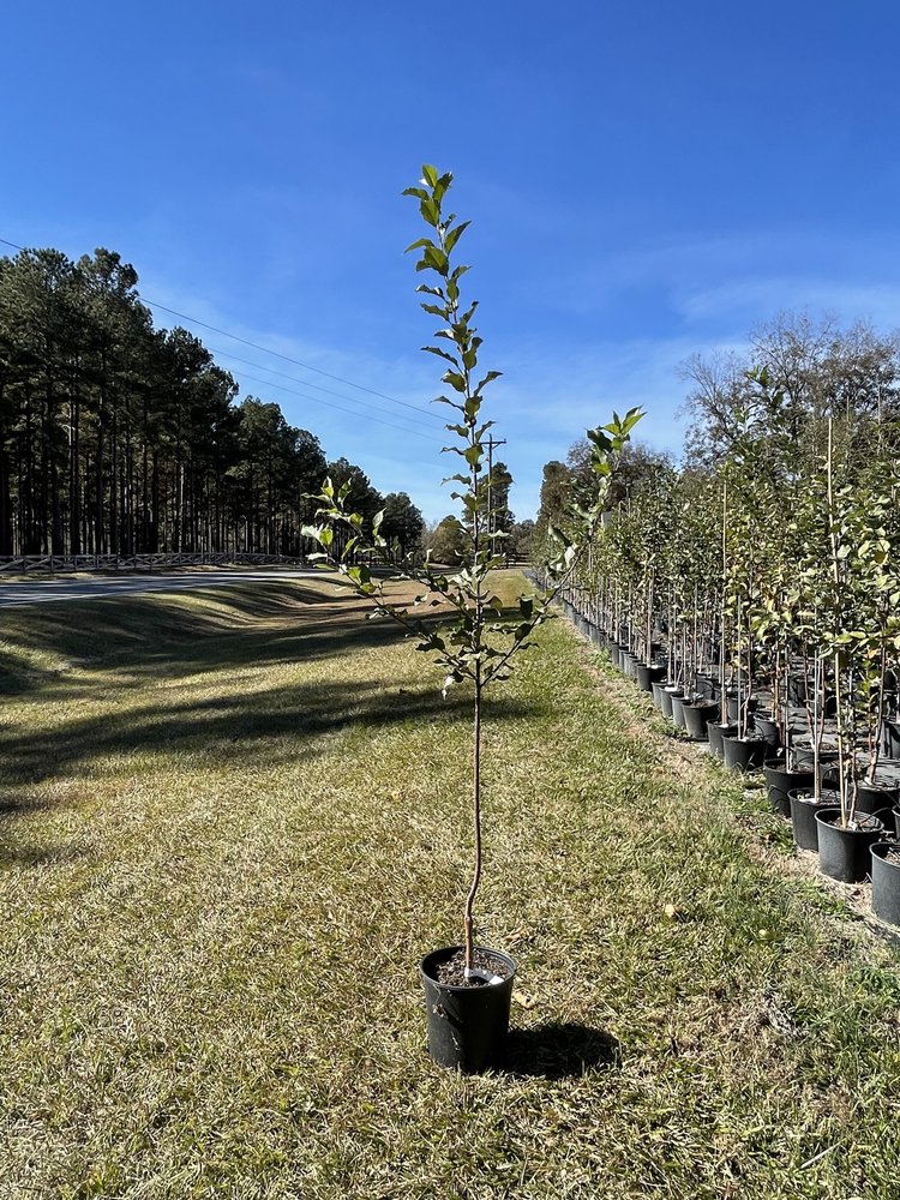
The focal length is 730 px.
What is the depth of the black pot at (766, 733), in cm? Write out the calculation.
Endpoints: (755, 717), (781, 744)
Real size ≈ 29.1 cm
Size in the image = √((781 - 755)² + (744 - 717)²) = 37 px
Distance = focal length · real size / size in the image = 730 · 29.1 / 37 = 574.1 cm
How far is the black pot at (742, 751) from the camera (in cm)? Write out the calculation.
Endpoints: (723, 752), (765, 752)
Real size ≈ 30.7 cm
Size in the image = 765 - 723 = 42 px
Distance = focal length · real size / size in the image = 730 · 30.7 / 42 = 533.6 cm
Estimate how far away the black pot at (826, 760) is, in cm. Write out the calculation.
Endpoints: (793, 760), (837, 764)
Real size ≈ 29.9 cm
Size in the image = √((837 - 793)² + (764 - 760)²) = 44 px
Distance = focal length · real size / size in the image = 730 · 29.9 / 44 = 496.1 cm
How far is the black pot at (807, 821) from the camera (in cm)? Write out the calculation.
Endpoints: (812, 789), (812, 852)
Real size ≈ 34.2 cm
Size in the image = 852 - 789 = 63 px
Distance = focal length · real size / size in the image = 730 · 34.2 / 63 = 396.3 cm
